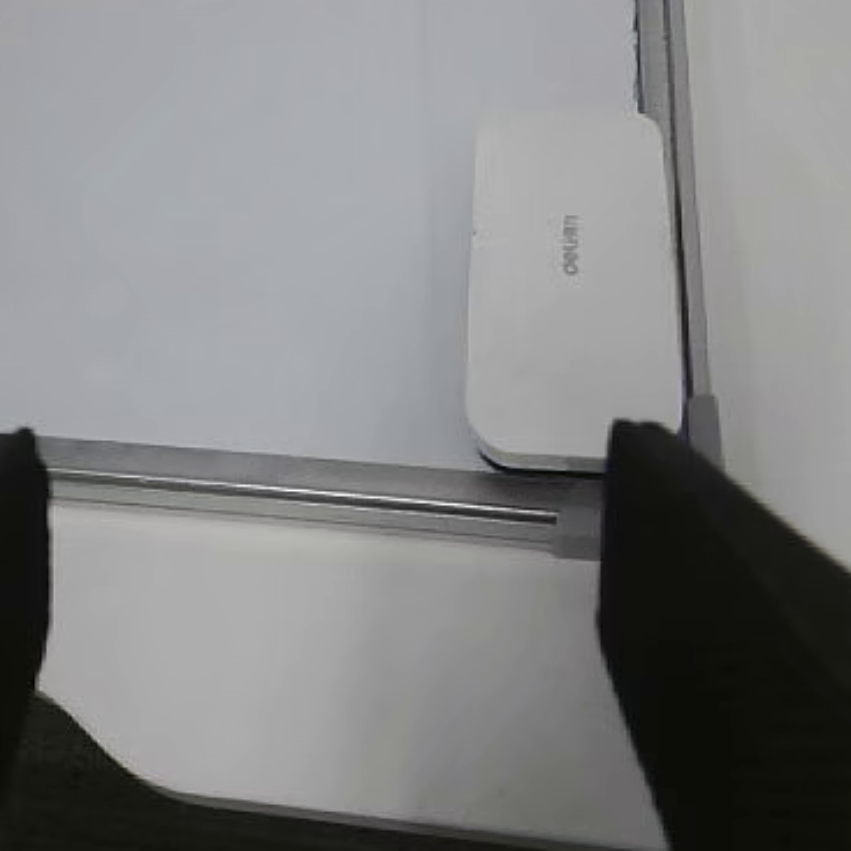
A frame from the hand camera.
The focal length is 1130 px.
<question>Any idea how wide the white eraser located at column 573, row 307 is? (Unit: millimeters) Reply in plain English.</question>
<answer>The real width of the white eraser located at column 573, row 307 is roughly 62mm.</answer>
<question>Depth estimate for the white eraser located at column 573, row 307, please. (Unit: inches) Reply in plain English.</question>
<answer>The white eraser located at column 573, row 307 has a depth from the camera of 13.6in.</answer>
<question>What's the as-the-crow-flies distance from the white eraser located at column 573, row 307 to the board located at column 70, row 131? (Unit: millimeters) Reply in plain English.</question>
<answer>In the real scene, the white eraser located at column 573, row 307 and the board located at column 70, row 131 are separated by 219mm, point to point.</answer>
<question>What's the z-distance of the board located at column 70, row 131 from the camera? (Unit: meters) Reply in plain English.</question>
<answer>In this image, the depth of the board located at column 70, row 131 is roughly 0.455m.</answer>
